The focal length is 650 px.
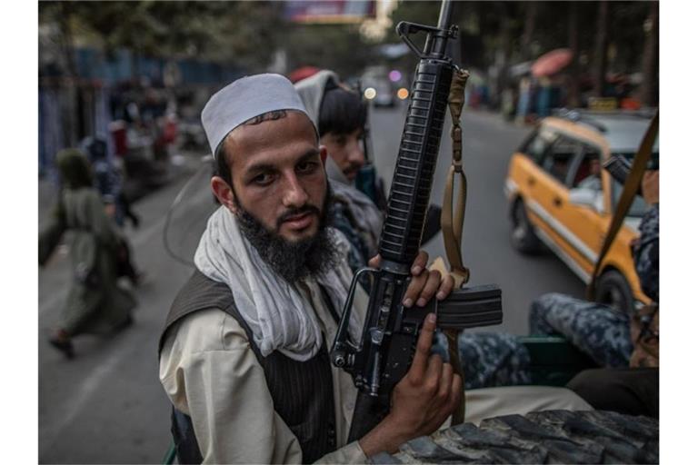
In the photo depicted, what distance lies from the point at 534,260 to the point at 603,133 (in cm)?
177

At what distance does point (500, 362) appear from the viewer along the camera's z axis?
2.51 m

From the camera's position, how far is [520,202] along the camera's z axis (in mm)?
7160

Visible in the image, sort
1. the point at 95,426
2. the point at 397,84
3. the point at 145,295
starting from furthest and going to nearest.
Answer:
1. the point at 145,295
2. the point at 95,426
3. the point at 397,84

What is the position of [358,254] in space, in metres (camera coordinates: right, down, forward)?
(0.03, 0.08, 2.30)

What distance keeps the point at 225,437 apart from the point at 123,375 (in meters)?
3.54

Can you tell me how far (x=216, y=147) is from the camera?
5.31 feet

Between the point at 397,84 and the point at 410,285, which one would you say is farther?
the point at 397,84

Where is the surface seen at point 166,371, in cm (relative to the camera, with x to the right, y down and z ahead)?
(-43, 33, 153)

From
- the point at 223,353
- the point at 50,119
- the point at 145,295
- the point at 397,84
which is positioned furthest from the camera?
the point at 50,119

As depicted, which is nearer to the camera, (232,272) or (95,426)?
(232,272)

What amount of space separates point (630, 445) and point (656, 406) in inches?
29.1

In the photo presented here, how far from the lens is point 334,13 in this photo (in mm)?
28875

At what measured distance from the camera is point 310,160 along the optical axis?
1.60m

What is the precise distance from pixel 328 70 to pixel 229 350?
1668mm

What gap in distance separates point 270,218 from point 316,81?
119 cm

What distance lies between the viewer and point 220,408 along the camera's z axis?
1.44 meters

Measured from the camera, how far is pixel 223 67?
2777 centimetres

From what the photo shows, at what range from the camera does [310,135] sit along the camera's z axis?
63.4 inches

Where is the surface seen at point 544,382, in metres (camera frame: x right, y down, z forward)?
(0.81, 0.62, 2.70)

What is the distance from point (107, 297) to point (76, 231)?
23.6 inches

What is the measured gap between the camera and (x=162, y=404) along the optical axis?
164 inches

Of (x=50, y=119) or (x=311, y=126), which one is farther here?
(x=50, y=119)
